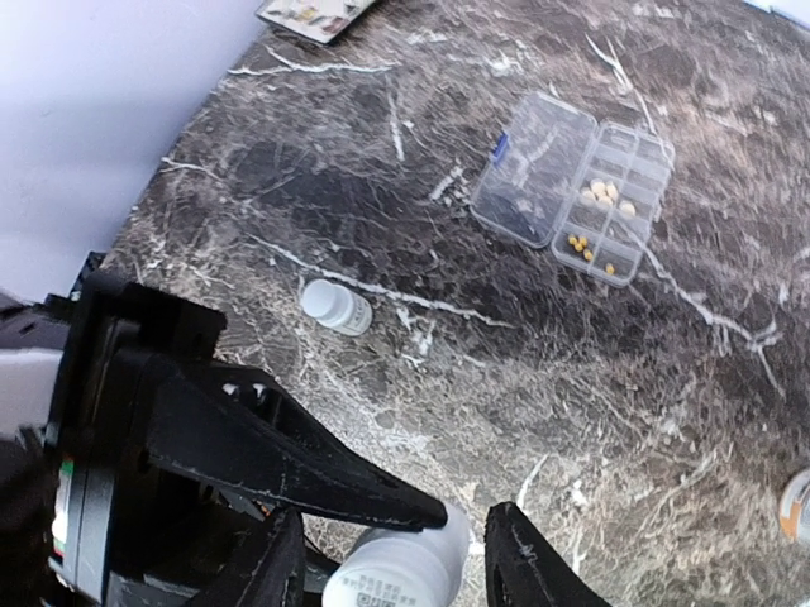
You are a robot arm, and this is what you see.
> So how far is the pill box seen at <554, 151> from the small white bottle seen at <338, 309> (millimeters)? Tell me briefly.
220 millimetres
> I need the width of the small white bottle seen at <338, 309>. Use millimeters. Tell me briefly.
Maybe 33 millimetres.
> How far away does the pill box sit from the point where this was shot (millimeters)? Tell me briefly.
332 millimetres from the camera.
